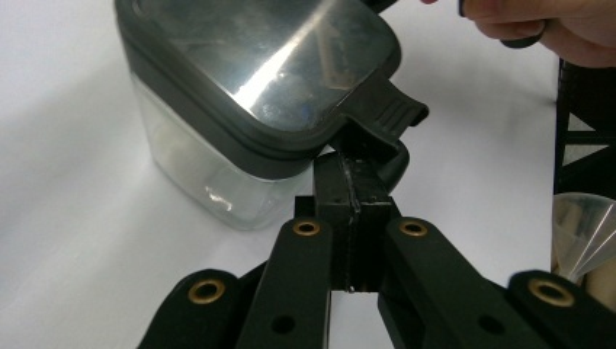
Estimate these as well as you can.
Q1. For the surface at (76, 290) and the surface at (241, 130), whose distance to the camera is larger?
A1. The surface at (76, 290).

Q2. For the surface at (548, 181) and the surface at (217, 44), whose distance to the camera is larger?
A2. The surface at (548, 181).

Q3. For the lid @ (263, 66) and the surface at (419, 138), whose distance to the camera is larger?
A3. The surface at (419, 138).

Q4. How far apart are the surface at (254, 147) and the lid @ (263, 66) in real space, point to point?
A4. 2.5 centimetres.

